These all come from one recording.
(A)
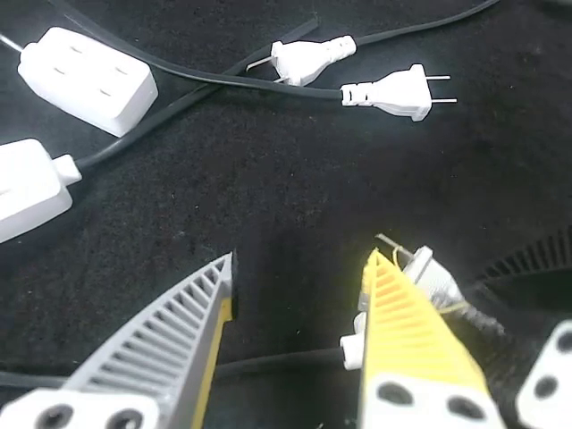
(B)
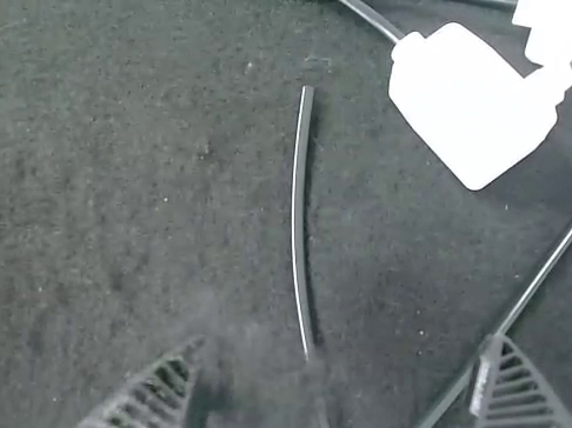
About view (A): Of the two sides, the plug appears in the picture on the left.
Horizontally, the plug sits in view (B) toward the right.
